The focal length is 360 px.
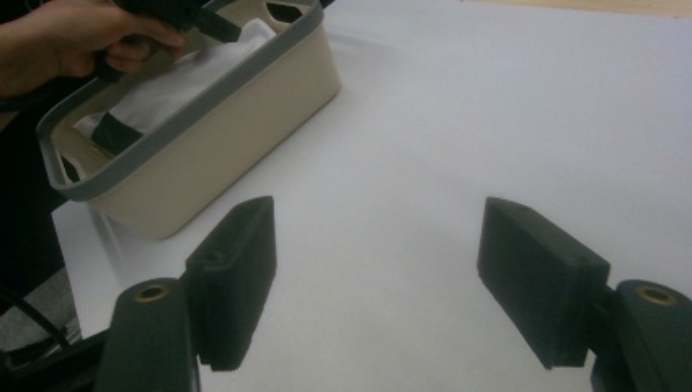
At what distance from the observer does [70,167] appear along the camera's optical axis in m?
0.348

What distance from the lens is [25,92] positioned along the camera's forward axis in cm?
31.5

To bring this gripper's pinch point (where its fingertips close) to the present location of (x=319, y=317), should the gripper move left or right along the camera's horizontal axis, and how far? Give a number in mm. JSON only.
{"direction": "left", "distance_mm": 25}

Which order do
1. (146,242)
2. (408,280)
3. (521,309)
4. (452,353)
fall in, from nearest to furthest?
(521,309) → (452,353) → (408,280) → (146,242)

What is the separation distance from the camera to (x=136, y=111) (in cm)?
35.8

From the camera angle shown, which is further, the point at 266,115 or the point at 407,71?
the point at 407,71

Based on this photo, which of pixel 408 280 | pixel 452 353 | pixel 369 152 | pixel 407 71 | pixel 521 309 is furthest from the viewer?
pixel 407 71

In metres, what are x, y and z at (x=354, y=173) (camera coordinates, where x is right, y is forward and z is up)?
(0.008, 0.292, 0.018)

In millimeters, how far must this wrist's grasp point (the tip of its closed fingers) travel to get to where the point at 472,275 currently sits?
123

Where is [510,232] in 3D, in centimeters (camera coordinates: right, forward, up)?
(4.0, 8.7, -0.9)

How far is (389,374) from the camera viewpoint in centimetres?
19.0

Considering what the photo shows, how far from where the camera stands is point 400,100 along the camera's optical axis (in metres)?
0.330

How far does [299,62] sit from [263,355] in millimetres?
239

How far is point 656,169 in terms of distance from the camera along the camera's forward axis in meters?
0.211

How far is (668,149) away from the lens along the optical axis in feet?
0.711

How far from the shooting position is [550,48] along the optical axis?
1.010 feet

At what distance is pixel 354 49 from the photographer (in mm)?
417

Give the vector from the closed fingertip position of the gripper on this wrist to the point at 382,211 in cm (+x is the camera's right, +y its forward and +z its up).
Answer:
(1.8, 14.7, -0.5)

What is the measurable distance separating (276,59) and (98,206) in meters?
0.181

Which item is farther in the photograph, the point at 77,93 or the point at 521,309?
the point at 77,93

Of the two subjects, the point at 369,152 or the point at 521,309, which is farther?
the point at 369,152

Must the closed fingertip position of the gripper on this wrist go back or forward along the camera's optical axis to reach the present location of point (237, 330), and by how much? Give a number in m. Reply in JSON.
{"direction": "back", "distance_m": 0.042}

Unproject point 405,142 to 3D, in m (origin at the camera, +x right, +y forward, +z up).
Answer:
(0.050, 0.294, 0.044)

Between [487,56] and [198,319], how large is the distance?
0.343m

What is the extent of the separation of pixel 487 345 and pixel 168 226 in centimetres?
26.3

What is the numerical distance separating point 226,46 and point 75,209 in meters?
0.250
